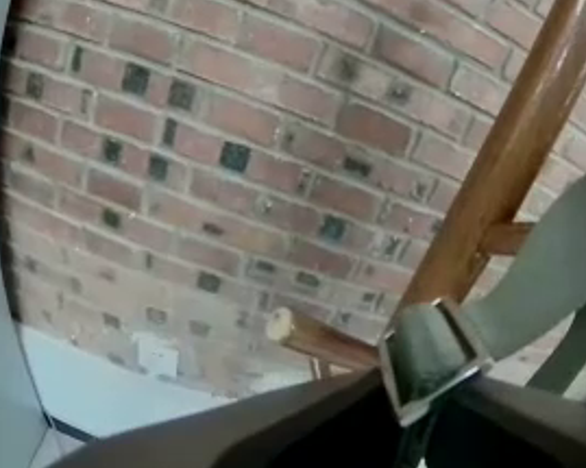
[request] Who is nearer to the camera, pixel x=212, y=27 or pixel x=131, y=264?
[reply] pixel x=212, y=27
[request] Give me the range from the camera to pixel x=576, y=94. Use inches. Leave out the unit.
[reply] 4.1
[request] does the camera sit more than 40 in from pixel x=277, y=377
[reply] No.
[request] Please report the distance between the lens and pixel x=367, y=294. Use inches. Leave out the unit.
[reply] 22.8
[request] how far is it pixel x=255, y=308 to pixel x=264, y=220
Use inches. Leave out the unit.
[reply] 7.0
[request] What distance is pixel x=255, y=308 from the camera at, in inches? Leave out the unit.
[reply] 24.3
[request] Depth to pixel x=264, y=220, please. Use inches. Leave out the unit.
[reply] 21.1
